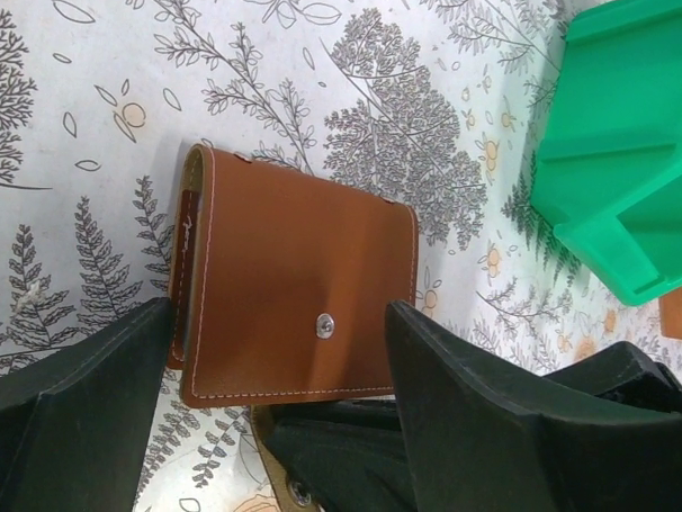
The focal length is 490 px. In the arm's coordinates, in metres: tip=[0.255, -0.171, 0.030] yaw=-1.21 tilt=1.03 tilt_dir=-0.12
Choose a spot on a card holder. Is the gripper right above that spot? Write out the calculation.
Card holder: at (295, 256)
Where the gripper would land: (267, 305)
Gap right in the picture ≈ 0.011 m
Gap up in the picture ≈ 0.016 m
Picture right, in the arm's axes = (cos(yaw), sin(yaw)) = (cos(-1.21), sin(-1.21)) = (0.353, -0.936)
Picture up, in the arm's axes = (-sin(yaw), cos(yaw)) = (0.936, 0.353)
Move = gap right × picture right + gap up × picture up = 0.011 × (0.353, -0.936) + 0.016 × (0.936, 0.353) = (0.019, -0.005) m
New position = tip + move = (0.255, -0.171) + (0.019, -0.005) = (0.274, -0.176) m
Length of the move = √(0.019² + (-0.005)²) = 0.01965 m
Lined up (within 0.02 m)? 0.01965 < 0.02, so yes
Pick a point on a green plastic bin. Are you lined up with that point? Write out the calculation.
Green plastic bin: at (643, 168)
Where the gripper would land: (267, 305)
Gap right in the picture ≈ 0.205 m
Gap up in the picture ≈ 0.058 m
Picture right, in the arm's axes = (cos(yaw), sin(yaw)) = (cos(-1.21), sin(-1.21)) = (0.353, -0.936)
Picture up, in the arm's axes = (-sin(yaw), cos(yaw)) = (0.936, 0.353)
Move = gap right × picture right + gap up × picture up = 0.205 × (0.353, -0.936) + 0.058 × (0.936, 0.353) = (0.127, -0.171) m
New position = tip + move = (0.255, -0.171) + (0.127, -0.171) = (0.382, -0.342) m
Length of the move = √(0.127² + (-0.171)²) = 0.213 m
Lined up (within 0.02 m)? 0.213 ≥ 0.02, so no
